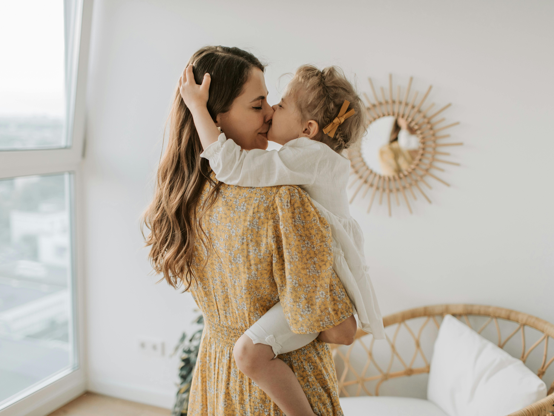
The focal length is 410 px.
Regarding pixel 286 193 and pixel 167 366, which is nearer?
pixel 286 193

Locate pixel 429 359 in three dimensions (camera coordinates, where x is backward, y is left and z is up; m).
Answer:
(-2.06, -0.77, -0.76)

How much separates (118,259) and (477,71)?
7.39 feet

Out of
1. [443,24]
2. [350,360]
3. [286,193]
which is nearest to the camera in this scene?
[286,193]

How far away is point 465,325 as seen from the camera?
1.87 m

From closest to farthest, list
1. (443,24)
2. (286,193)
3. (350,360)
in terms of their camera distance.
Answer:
1. (286,193)
2. (443,24)
3. (350,360)

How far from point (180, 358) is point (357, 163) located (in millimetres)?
1393

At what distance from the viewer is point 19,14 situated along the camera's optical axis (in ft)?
6.91

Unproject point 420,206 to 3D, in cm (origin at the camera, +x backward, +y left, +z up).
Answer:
(-200, -70, 1)

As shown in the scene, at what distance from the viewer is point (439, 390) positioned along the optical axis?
183 centimetres

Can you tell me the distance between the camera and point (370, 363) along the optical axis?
2168 mm

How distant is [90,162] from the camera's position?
261 centimetres

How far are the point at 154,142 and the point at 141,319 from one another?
1.11 m

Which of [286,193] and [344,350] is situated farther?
[344,350]

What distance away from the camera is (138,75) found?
242 centimetres

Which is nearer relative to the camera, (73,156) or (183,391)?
(183,391)

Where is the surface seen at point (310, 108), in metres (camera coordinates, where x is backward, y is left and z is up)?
(-1.02, -0.08, 0.25)

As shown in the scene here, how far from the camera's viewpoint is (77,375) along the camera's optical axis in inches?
107

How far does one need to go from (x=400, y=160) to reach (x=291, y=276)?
1358mm

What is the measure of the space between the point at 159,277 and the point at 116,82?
120 centimetres

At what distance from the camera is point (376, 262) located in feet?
6.89

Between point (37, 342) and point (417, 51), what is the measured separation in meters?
2.64

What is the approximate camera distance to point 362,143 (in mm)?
2048
